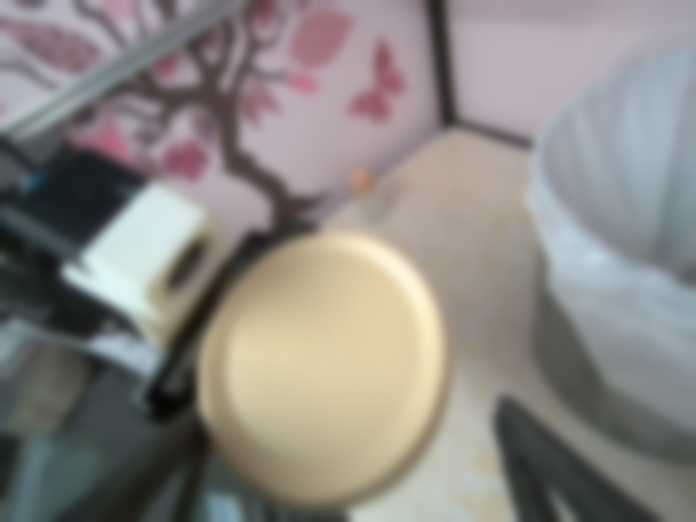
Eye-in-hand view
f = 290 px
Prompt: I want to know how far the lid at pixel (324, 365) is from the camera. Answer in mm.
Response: 93 mm

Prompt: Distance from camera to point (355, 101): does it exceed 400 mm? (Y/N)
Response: Y

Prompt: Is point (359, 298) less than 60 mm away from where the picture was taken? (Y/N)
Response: N

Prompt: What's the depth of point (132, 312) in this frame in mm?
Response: 101 mm

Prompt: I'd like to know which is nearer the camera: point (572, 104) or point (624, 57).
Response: Point (572, 104)

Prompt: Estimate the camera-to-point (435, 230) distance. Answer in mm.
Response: 597 mm

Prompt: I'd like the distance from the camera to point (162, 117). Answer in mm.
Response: 533 mm

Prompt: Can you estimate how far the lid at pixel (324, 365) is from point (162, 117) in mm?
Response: 617 mm

